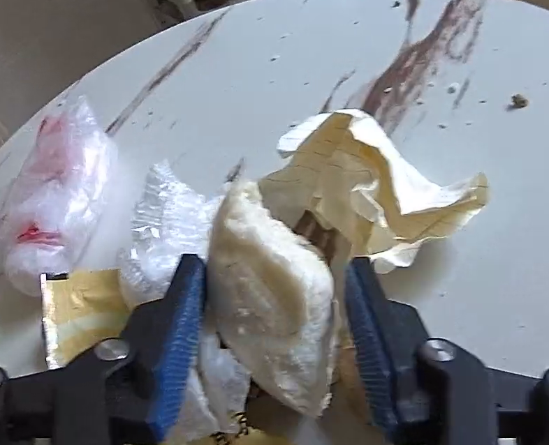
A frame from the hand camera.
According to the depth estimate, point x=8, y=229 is eighteen centimetres from the camera.
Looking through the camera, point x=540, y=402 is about seven centimetres away.
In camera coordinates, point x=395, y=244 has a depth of thirteen centimetres.
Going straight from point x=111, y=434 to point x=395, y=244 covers ten centimetres.
